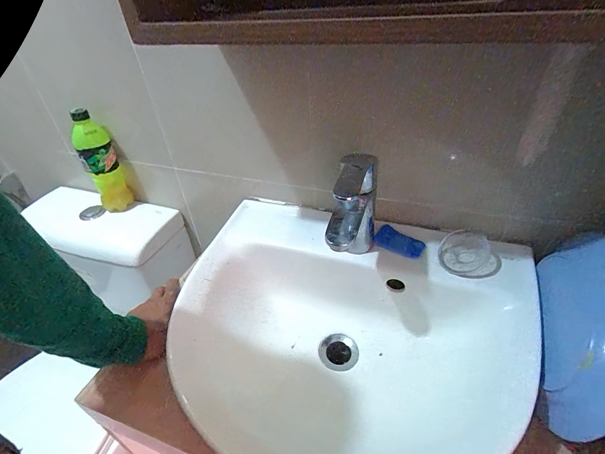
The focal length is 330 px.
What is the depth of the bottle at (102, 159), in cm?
69.1
